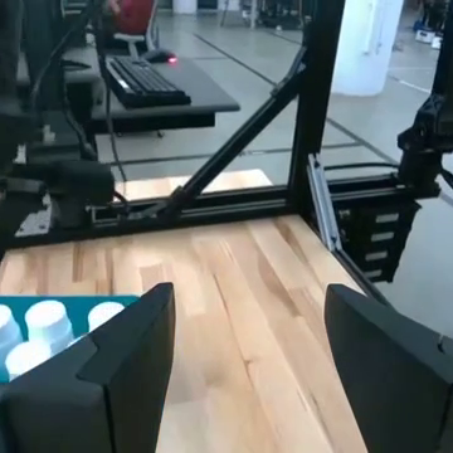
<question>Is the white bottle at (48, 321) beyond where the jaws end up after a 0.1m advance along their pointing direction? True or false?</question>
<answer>true</answer>
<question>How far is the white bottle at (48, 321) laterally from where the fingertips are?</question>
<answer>0.164m left</answer>
